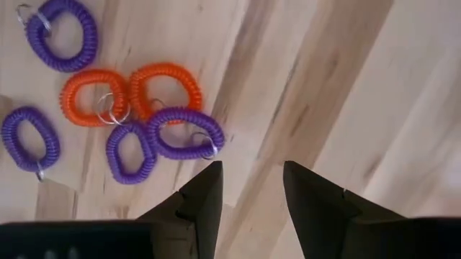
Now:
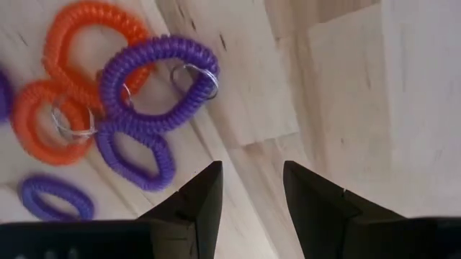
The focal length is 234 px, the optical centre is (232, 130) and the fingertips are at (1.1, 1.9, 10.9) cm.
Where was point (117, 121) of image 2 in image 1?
[142, 131]
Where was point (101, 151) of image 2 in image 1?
[110, 135]
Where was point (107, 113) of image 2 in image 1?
[141, 122]
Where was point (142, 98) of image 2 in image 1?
[167, 129]
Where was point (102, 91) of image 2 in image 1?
[152, 119]
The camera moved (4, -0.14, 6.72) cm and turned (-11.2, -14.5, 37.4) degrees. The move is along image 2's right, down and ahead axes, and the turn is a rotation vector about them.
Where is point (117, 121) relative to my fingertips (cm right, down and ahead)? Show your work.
Same point in image 1: (142, 131)
Lens distortion: small
Without the rotation = (142, 131) rotated by (11.2, 14.5, -37.4) degrees = (205, 123)
Parallax in x = 205 − 117 = 88 px
Pixels from centre = 205 − 232 = -27 px
Depth = (focal length × move right − pixels from centre × move ahead) / parallax = (234 × 4 − (-27) × 6.72) / 88 = (936 − (-181.44)) / 88 = 1117.44 / 88 = 12.7 cm
Right of the camera = (x − centre x) × depth / focal length = (117 − 232) × 12.7 / 234 = -6.2 cm
Down from the camera = (y − centre y) × depth / focal length = (121 − 130) × 12.7 / 234 = -0.5 cm
Offset = (right, down, depth) − fingertips = (-6.2, -0.5, 12.7) − (1.1, 1.9, 10.9) = (-7.3, -2.4, 1.8) cm
Between the fingers? no
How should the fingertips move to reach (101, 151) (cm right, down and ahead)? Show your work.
Same point in image 1: (110, 135)
Lens distortion: small
Without the rotation = (110, 135) rotated by (11.2, 14.5, -37.4) degrees = (186, 142)
Parallax in x = 186 − 101 = 85 px
Pixels from centre = 186 − 232 = -46 px
Depth = (focal length × move right − pixels from centre × move ahead) / parallax = (234 × 4 − (-46) × 6.72) / 85 = (936 − (-309.12)) / 85 = 1245.12 / 85 = 14.6 cm
Right of the camera = (x − centre x) × depth / focal length = (101 − 232) × 14.6 / 234 = -8.2 cm
Down from the camera = (y − centre y) × depth / focal length = (151 − 130) × 14.6 / 234 = 1.3 cm
Offset = (right, down, depth) − fingertips = (-8.2, 1.3, 14.6) − (1.1, 1.9, 10.9) = (-9.3, -0.6, 3.7) cm
Between the fingers? no
